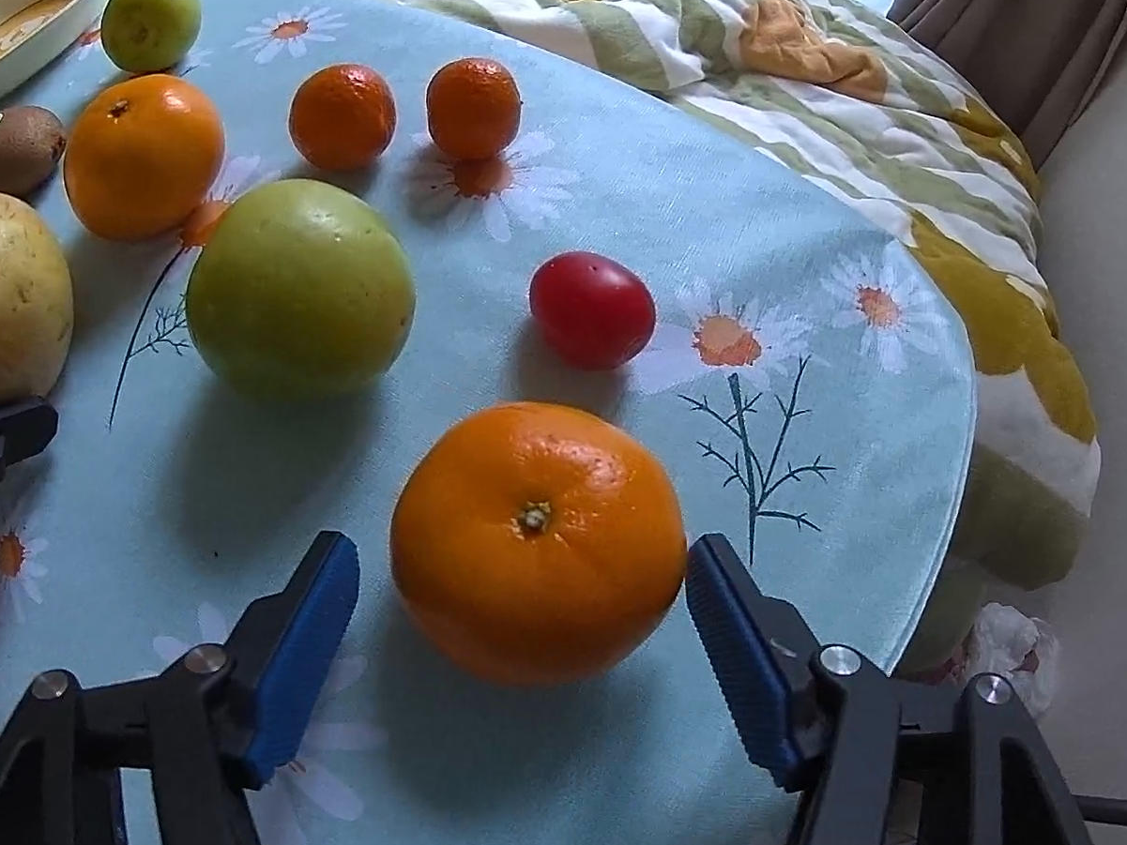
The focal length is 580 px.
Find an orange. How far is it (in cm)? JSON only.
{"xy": [540, 550], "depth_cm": 9.4}
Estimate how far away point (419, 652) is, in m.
0.124
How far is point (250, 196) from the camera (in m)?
0.118
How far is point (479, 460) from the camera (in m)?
0.102
